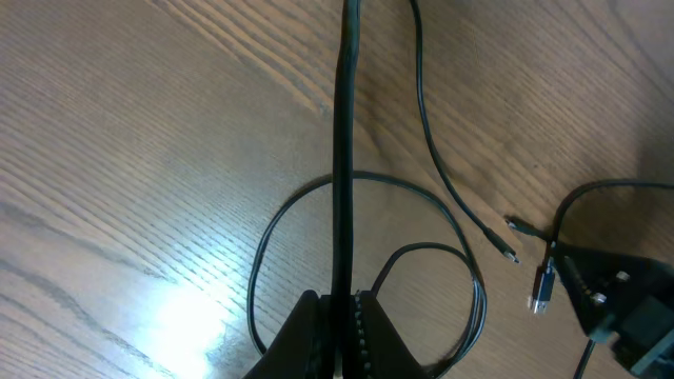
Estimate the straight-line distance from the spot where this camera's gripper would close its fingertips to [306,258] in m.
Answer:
0.20

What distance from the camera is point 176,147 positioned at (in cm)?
27.5

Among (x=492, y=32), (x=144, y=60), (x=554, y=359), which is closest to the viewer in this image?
(x=144, y=60)

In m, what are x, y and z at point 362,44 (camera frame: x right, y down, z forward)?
(0.020, -0.122, 0.286)

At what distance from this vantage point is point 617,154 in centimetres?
31.9

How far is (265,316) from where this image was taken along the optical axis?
29.2 cm

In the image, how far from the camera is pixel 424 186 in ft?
0.98

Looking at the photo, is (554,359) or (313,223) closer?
(313,223)

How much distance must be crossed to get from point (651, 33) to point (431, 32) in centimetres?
21.2

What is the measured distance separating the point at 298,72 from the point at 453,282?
0.23 meters

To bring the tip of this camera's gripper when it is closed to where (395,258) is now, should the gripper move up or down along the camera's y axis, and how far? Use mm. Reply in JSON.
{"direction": "down", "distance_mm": 27}

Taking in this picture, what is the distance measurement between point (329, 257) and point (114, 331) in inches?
7.37

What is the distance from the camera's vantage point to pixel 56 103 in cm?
26.3

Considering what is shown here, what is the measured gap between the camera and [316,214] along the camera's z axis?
29.1 cm

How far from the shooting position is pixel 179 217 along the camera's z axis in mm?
279

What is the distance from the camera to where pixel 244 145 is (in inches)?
11.06

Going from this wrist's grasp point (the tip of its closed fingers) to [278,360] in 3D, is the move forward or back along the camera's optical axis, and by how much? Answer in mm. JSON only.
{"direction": "back", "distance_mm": 35}

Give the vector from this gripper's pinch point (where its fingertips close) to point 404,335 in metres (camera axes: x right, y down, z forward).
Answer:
(0.060, 0.097, 0.212)

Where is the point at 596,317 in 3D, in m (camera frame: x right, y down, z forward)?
(0.175, 0.087, 0.230)

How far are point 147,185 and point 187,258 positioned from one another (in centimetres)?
6.7

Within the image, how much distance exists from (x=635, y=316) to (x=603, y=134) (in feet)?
0.58

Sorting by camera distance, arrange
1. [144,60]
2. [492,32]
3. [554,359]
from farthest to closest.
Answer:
1. [554,359]
2. [492,32]
3. [144,60]

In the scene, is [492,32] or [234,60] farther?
[492,32]

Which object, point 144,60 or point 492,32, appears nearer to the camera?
point 144,60

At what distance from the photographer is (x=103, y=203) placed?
0.27 meters

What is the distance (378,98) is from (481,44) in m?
0.10

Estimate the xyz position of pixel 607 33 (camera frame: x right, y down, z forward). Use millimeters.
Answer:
(245, -144, 310)
